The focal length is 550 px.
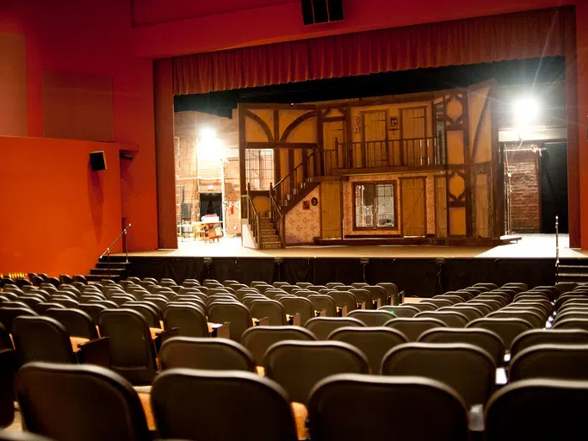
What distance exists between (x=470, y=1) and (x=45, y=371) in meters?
12.6

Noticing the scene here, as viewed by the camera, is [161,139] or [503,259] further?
[161,139]

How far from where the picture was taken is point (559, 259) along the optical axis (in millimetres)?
10958

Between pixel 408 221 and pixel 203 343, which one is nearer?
pixel 203 343

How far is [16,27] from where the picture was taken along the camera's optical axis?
15127mm

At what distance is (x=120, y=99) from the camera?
52.2ft

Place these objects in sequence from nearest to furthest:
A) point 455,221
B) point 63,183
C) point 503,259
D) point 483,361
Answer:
point 483,361 → point 503,259 → point 63,183 → point 455,221

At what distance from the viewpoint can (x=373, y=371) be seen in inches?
129

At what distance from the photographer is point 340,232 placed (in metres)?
18.6

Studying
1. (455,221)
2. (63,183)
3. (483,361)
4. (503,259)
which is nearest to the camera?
(483,361)

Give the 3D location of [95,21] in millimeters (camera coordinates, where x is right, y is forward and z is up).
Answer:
(-5550, 15602, 5564)

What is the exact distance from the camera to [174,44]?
15.0 meters

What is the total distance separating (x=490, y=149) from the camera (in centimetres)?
1605

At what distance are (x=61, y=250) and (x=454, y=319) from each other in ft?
39.8

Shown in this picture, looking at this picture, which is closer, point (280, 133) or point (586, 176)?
point (586, 176)

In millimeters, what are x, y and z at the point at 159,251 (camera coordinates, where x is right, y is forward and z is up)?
(-3809, 15768, -867)

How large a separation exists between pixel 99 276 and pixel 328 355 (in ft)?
41.5

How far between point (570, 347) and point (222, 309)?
3.44 metres

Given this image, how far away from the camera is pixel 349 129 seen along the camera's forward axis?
1873 cm

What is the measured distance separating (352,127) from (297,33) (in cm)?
560

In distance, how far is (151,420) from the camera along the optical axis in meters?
2.23

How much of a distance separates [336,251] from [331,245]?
3509 millimetres

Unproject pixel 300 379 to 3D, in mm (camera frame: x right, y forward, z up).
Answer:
(28, 2519, -722)
